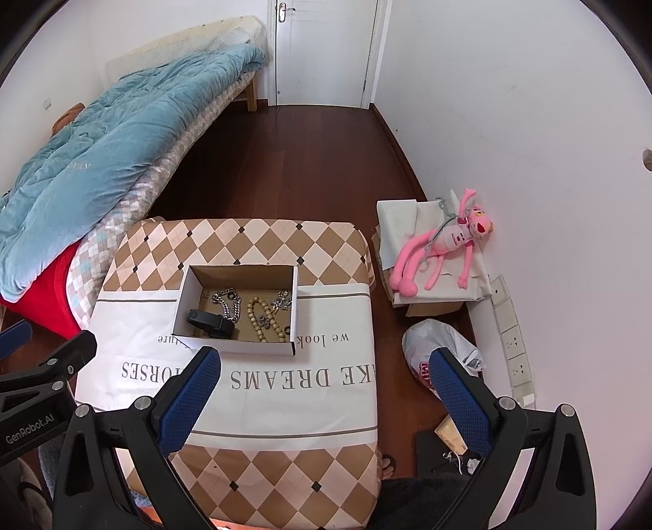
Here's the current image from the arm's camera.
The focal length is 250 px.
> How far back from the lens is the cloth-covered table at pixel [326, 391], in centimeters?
34.9 cm
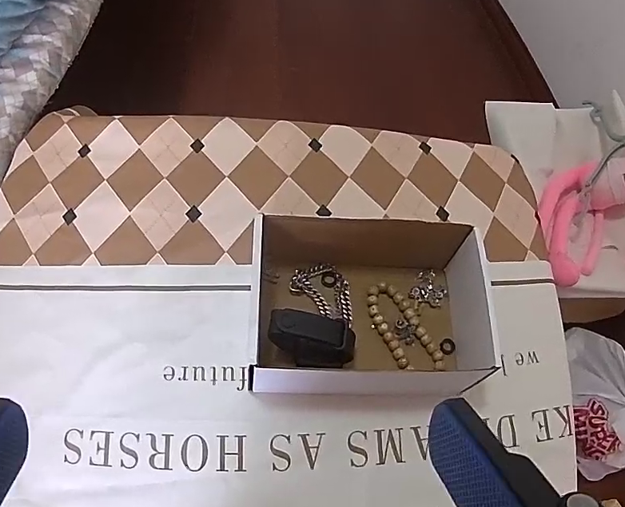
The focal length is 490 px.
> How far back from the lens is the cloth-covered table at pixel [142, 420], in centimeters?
34.7 cm
